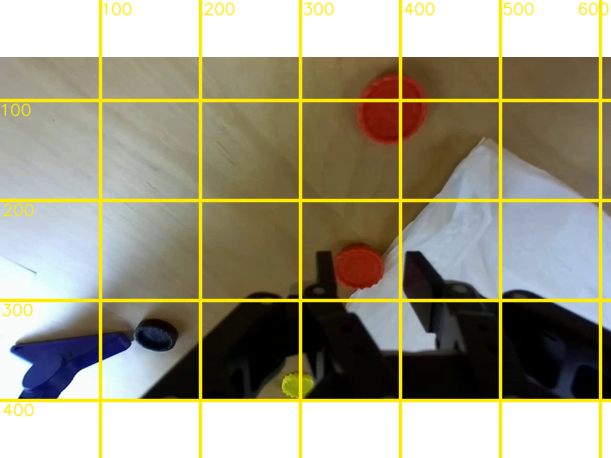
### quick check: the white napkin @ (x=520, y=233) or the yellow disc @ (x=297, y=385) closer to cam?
the white napkin

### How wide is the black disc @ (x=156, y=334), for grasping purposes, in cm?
approximately 3 cm

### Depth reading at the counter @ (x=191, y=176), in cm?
approximately 20 cm

